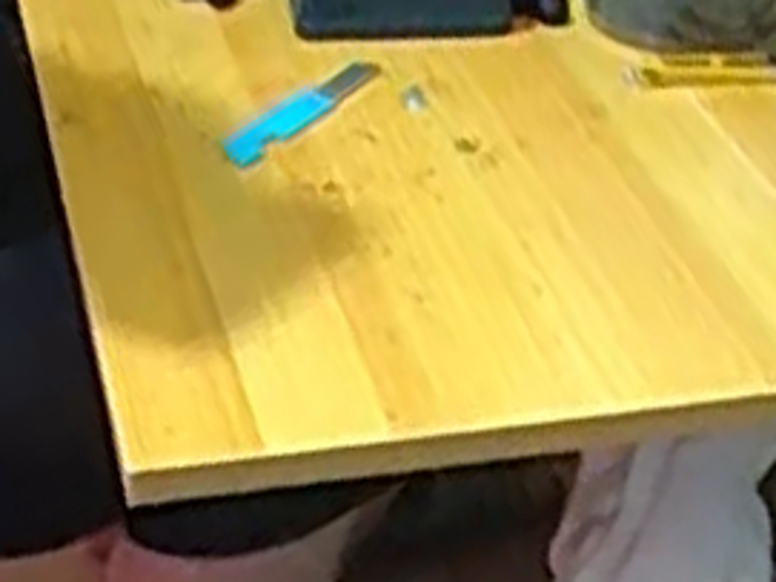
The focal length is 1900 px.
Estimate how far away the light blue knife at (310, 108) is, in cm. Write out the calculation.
Edges: (227, 158), (375, 64)
Actual size parallel to the image plane: about 8.0 cm
Apparent size = sqrt((375 - 227)^2 + (158 - 64)^2) = 175 px
Depth = focal length * actual size / apparent size = 1900 * 8.0 / 175 = 86.9 cm
